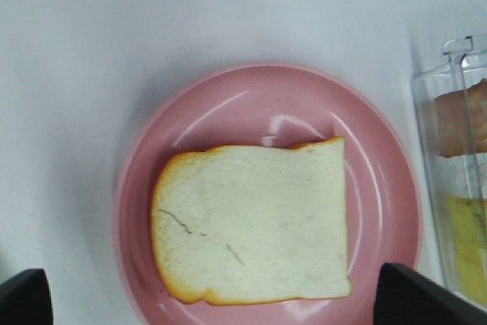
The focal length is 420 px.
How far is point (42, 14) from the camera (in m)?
0.253
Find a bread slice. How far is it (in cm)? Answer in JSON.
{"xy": [250, 225], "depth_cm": 26.3}
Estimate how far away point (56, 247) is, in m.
0.261
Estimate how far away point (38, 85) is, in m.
0.255
